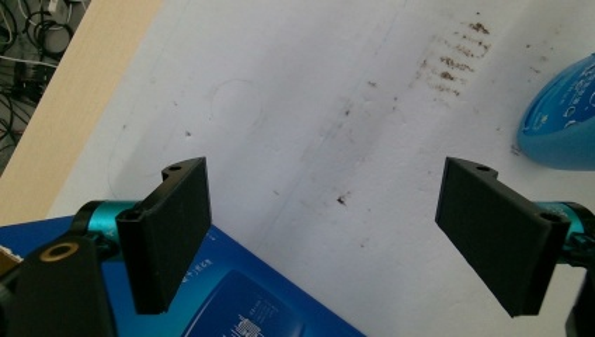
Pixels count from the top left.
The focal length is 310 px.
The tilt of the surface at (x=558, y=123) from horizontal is 89 degrees.
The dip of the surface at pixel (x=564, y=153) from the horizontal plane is 89 degrees.
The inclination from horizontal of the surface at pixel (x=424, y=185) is 0 degrees.
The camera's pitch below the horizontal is 80 degrees.
